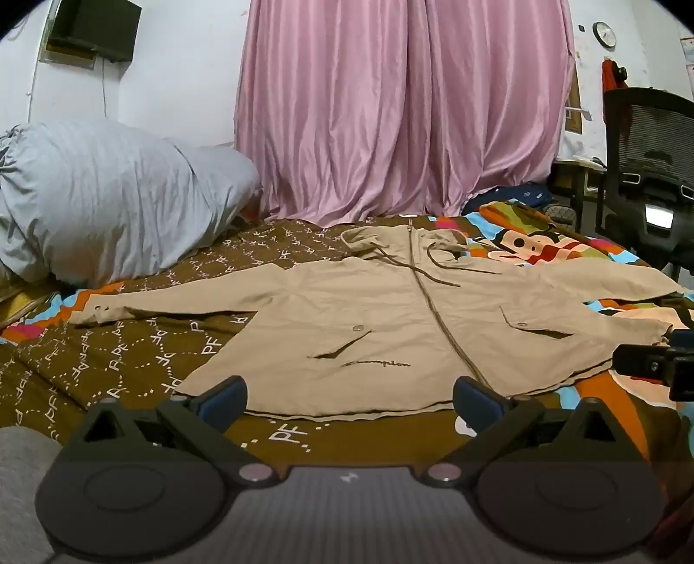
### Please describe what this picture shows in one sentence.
A beige hooded jacket with a zip lies spread out on a colourful patterned blanket, with a large grey fabric bundle to the left, a pink curtain behind it and a black mesh-backed chair to the right.

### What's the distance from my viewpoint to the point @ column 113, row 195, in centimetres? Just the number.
61.4

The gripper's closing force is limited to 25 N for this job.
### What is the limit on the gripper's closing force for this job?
25 N

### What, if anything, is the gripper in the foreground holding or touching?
The gripper is not holding anything.

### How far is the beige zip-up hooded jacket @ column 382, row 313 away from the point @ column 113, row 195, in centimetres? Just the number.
71.3

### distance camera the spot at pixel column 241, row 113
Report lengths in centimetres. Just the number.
130.6

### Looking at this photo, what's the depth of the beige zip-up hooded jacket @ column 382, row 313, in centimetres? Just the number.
50.8

